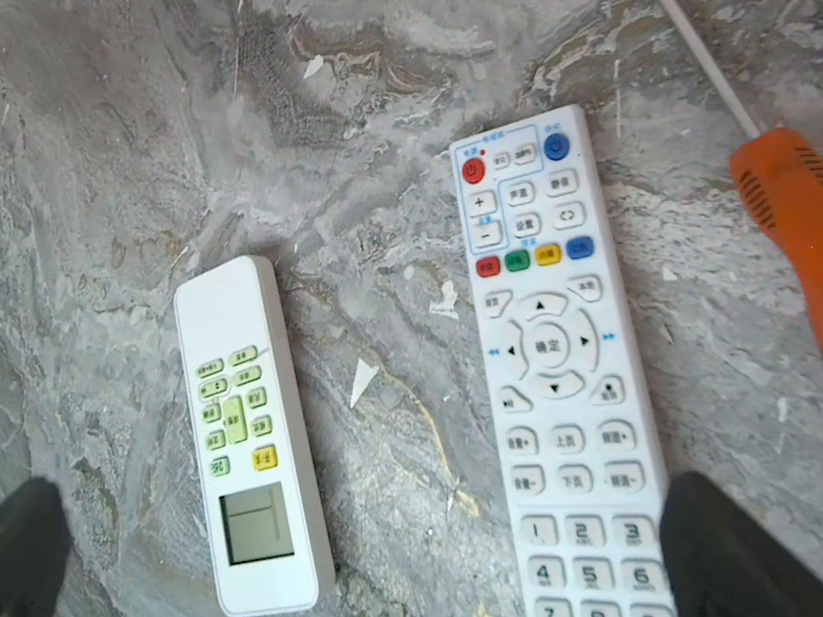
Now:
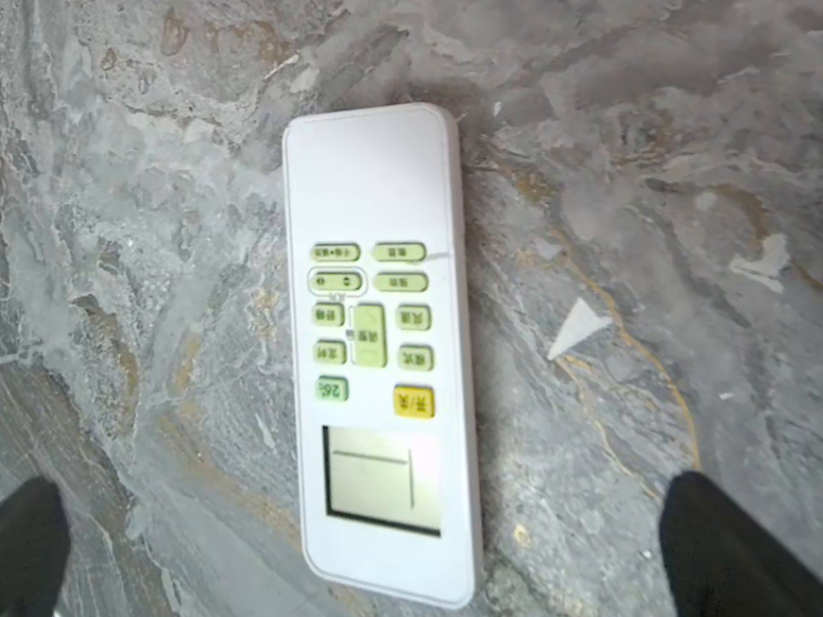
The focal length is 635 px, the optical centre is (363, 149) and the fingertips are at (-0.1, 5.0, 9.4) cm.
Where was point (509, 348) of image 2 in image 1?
[328, 407]
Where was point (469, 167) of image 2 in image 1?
[286, 290]
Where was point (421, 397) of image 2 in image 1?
[268, 453]
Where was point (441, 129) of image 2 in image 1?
[256, 267]
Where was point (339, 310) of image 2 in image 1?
[217, 408]
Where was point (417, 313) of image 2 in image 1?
[258, 394]
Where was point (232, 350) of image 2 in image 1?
[173, 468]
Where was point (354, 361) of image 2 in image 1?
[229, 441]
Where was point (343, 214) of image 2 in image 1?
[209, 339]
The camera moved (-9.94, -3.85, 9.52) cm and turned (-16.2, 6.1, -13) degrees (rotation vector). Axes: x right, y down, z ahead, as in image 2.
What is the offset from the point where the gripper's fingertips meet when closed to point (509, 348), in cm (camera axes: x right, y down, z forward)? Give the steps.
In image 1: (328, 407)
Lens distortion: small
With the camera's turn undone = (328, 407) rotated by (16.2, -6.1, 13) degrees = (230, 197)
Shift in x = 230 - 509 = -279 px
Pixels from centre = 230 - 363 = -133 px
Depth = (focal length · move right - pixels from centre · move ahead) / shift = (635 · (-9.94) - (-133) · 9.52) / (-279) = (-6311.9 - (-1266.16)) / (-279) = -5045.74 / (-279) = 18.1 cm
Right of the camera ≈ 4.2 cm
Down from the camera ≈ 5.3 cm
Offset = (right, down, depth) - fingertips = (4.2, 5.3, 18.1) - (-0.1, 5.0, 9.4) = (4.3, 0.3, 8.7) cm
Would closing now pinch that exact spot? no
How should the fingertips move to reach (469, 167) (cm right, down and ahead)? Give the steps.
In image 1: (286, 290)
Lens distortion: small
With the camera's turn undone = (286, 290) rotated by (16.2, -6.1, 13) degrees = (209, 82)
Shift in x = 209 - 469 = -260 px
Pixels from centre = 209 - 363 = -154 px
Depth = (focal length · move right - pixels from centre · move ahead) / shift = (635 · (-9.94) - (-154) · 9.52) / (-260) = (-6311.9 - (-1466.08)) / (-260) = -4845.82 / (-260) = 18.6 cm
Right of the camera = (x - centre x) · depth / focal length = (469 - 363) · 18.6 / 635 = 3.1 cm
Down from the camera = (y - centre y) · depth / focal length = (167 - 149) · 18.6 / 635 = 0.5 cm
Offset = (right, down, depth) - fingertips = (3.1, 0.5, 18.6) - (-0.1, 5.0, 9.4) = (3.2, -4.5, 9.2) cm
Would closing now pinch that exact spot? no
